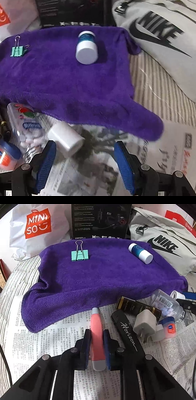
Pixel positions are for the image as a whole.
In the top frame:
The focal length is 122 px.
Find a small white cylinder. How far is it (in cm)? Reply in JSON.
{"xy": [67, 137], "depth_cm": 11.9}
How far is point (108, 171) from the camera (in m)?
0.12
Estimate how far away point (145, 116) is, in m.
0.12
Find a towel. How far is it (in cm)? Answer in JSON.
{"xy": [52, 72], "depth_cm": 19.9}
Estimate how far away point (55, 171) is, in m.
0.13
